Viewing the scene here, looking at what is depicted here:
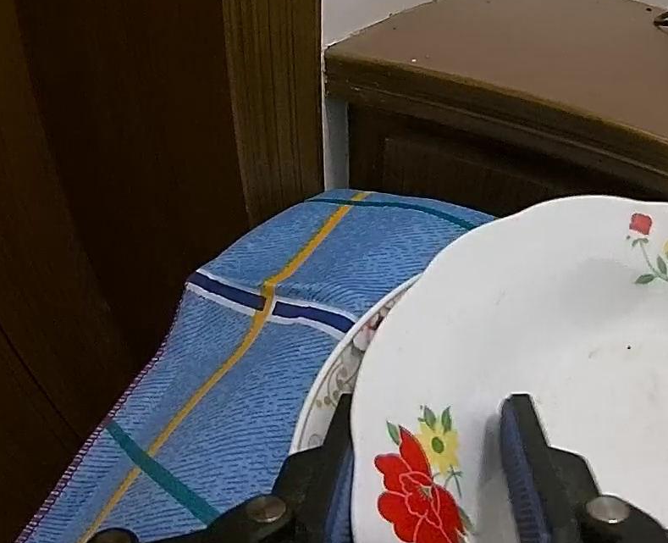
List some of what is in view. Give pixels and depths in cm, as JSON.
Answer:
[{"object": "blue checked cloth", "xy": [240, 369], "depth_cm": 17.3}, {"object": "floral-rimmed dish", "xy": [340, 369], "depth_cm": 12.3}]

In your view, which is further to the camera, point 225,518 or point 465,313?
point 465,313

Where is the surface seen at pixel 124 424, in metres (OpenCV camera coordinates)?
(-0.082, 0.057, 0.180)

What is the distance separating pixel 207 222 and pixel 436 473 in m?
0.212

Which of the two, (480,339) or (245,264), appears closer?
(480,339)

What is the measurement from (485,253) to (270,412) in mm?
78

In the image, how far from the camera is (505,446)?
9.6cm

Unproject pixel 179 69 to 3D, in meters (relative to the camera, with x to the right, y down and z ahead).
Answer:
(-0.075, -0.092, 0.220)

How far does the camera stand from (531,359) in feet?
0.424

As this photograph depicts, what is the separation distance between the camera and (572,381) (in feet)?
0.422

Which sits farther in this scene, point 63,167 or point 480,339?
point 63,167

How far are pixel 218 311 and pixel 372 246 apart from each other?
0.068 meters

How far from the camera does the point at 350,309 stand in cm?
18.0

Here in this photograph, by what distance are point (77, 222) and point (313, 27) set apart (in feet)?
0.866

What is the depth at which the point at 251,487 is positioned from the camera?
0.134 meters

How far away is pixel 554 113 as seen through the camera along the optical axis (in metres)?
0.218

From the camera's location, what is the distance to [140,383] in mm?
198

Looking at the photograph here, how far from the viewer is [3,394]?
0.365m
